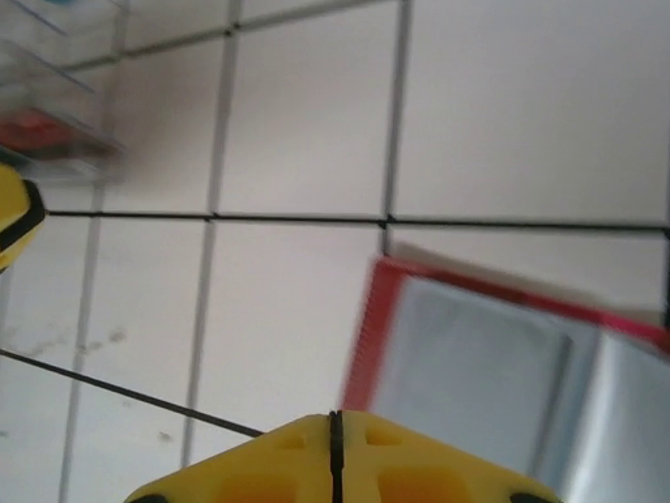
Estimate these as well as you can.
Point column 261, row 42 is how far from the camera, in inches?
10.2

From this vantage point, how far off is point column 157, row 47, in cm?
30.2

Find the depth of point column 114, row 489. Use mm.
285

